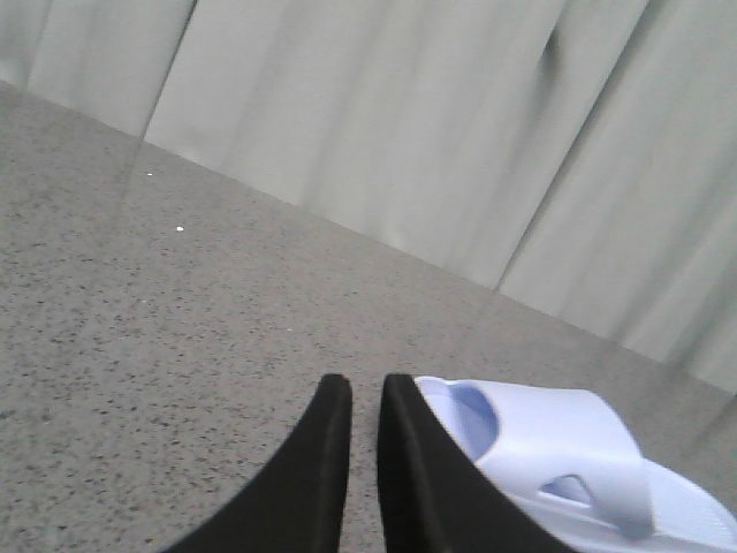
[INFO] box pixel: No box in this image
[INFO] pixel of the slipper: (553, 451)
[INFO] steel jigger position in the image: No steel jigger visible
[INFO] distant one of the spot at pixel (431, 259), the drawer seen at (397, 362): Can't see any drawer
